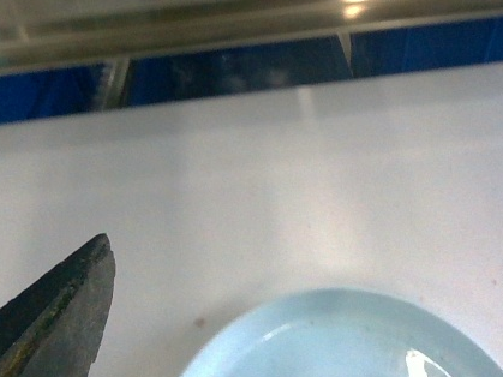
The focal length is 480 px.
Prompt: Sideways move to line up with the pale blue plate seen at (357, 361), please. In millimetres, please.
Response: right: 36 millimetres

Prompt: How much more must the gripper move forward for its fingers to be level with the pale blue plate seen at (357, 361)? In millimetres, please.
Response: 80 millimetres

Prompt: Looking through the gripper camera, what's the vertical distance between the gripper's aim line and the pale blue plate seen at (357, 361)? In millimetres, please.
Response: down: 149 millimetres

